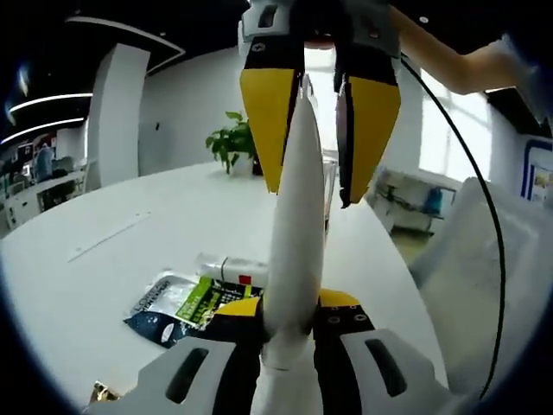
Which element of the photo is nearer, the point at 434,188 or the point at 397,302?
the point at 397,302

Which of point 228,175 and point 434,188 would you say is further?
point 434,188

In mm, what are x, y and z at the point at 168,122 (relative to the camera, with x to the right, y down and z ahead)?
(-1872, -1423, 2398)

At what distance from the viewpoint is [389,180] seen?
6.453ft

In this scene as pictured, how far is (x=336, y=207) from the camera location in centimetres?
55.5

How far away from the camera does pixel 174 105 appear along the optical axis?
2.31m

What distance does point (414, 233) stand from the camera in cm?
208.9

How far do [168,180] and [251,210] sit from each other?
0.56 m

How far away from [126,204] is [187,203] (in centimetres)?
22.5

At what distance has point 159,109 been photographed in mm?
2350

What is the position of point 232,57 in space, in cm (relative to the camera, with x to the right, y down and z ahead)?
(-72.3, -224.9, 198.9)

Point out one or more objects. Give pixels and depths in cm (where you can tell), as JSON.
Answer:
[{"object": "white tube", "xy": [294, 225], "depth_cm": 6.1}, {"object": "white table", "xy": [130, 259], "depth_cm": 21.6}, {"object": "clear bottle", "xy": [229, 268]}, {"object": "potted plant", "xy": [232, 143], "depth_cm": 84.7}, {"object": "dark sachet", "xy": [186, 307], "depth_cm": 16.3}]

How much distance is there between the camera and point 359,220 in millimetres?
472

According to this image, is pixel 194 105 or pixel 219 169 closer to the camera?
pixel 219 169

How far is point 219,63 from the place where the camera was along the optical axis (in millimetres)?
2036

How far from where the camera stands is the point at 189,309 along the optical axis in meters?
0.16

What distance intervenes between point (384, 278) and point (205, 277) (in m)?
0.26

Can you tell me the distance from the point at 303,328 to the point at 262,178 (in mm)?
869
